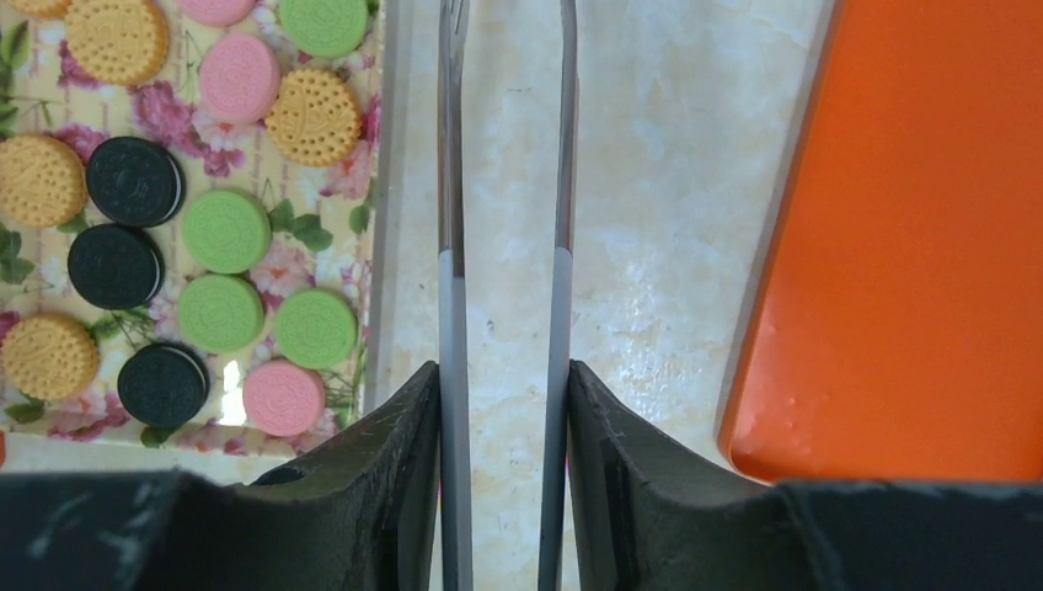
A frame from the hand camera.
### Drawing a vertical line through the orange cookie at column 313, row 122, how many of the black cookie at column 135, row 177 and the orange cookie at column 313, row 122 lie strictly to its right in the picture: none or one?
none

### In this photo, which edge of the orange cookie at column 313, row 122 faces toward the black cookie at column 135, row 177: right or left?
left

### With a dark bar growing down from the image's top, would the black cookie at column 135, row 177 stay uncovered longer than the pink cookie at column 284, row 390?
no

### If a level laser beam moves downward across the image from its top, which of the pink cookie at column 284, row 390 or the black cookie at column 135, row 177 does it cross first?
the black cookie

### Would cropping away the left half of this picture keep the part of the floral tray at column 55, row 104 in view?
no

